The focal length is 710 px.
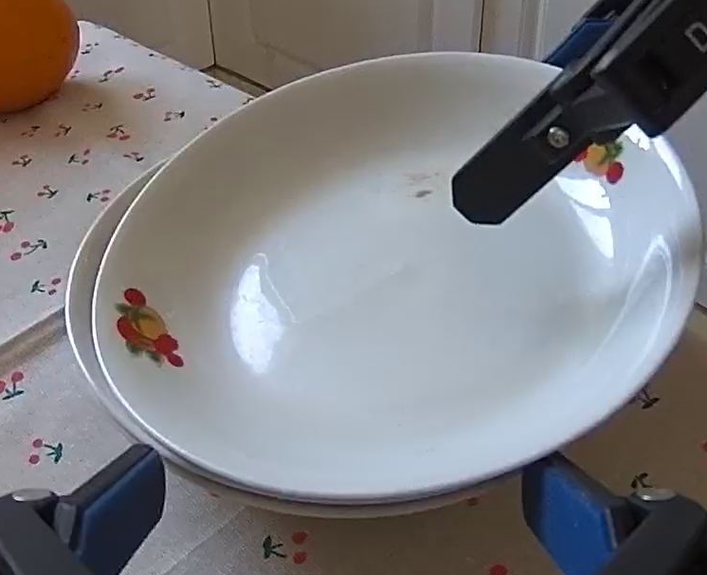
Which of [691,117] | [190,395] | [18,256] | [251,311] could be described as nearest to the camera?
[190,395]

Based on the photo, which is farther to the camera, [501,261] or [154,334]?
[501,261]

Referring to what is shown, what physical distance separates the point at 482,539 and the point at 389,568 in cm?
2.8

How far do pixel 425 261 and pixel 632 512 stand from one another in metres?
0.112

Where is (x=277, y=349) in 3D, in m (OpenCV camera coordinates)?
(-0.020, 0.016, 0.186)

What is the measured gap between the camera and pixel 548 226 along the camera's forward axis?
201 millimetres

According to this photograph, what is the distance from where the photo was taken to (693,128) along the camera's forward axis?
2.472ft

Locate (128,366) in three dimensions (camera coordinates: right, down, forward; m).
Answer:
(-0.054, 0.019, 0.162)

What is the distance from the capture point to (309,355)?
0.184 meters

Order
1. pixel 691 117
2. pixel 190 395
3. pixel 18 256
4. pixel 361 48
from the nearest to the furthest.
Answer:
1. pixel 190 395
2. pixel 18 256
3. pixel 691 117
4. pixel 361 48

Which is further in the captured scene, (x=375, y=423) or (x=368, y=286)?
(x=368, y=286)

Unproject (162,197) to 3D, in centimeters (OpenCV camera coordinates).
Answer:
(-5.8, -2.7, 21.0)

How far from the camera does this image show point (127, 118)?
1.206 ft

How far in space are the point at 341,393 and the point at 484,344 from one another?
0.127ft

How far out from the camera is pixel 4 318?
0.251 meters

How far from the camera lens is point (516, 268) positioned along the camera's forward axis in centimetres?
19.4

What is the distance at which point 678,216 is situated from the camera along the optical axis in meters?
0.162

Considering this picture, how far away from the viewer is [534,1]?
815 mm

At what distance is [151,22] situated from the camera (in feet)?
4.034

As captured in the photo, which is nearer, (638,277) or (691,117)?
(638,277)

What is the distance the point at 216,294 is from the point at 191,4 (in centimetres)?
123.8

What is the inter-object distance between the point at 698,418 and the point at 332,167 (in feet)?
0.491

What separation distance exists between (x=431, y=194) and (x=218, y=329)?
0.079 metres
